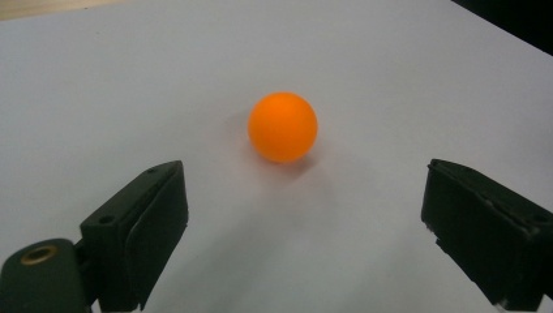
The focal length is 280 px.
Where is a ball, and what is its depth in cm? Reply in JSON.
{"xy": [283, 127], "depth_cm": 14.8}
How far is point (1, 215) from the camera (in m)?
0.131
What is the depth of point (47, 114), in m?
0.167
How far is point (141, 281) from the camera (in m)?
0.068
